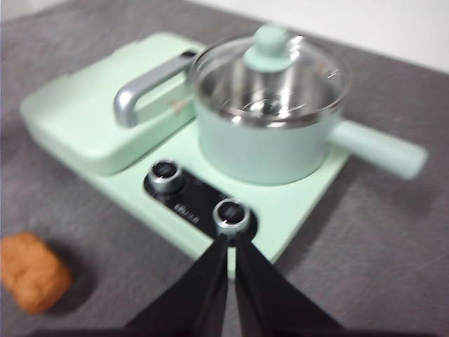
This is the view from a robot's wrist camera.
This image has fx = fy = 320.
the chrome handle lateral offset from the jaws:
left 10 cm
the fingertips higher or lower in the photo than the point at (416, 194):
lower
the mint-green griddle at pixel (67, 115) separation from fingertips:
31 cm
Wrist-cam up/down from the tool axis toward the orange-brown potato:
down
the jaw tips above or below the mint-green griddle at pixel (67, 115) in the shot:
below
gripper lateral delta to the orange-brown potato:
left 17 cm
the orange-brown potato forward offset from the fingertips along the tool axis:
12 cm
